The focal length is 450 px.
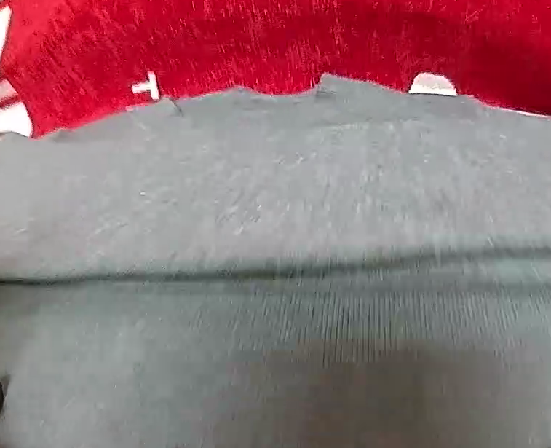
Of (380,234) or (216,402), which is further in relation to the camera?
(380,234)

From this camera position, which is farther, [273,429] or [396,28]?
[396,28]

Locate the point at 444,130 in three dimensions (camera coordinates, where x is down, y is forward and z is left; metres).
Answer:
(-0.056, 0.239, -0.091)

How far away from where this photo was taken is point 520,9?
0.823 feet

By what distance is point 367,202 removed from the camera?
7.33 inches

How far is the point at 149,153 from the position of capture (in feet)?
0.882

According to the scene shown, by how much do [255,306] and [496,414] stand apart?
86mm

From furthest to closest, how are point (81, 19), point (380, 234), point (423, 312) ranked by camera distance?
point (81, 19) > point (380, 234) > point (423, 312)

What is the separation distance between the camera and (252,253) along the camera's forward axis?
16.8 cm

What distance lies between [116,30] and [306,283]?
0.326m

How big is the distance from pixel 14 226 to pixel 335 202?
18.1cm

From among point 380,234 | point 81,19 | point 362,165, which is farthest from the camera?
point 81,19

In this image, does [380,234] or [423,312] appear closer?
[423,312]

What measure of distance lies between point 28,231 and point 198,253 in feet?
0.386

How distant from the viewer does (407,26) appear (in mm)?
294

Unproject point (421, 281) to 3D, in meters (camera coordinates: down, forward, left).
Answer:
(0.019, 0.150, -0.051)

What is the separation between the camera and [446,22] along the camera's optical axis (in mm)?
278

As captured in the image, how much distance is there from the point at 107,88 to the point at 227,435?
393 mm

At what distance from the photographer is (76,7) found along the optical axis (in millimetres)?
357

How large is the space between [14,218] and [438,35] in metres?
0.297

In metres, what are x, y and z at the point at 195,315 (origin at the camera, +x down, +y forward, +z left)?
(0.031, 0.154, 0.028)

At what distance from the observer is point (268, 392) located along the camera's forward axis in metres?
0.124

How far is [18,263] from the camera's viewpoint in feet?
0.645
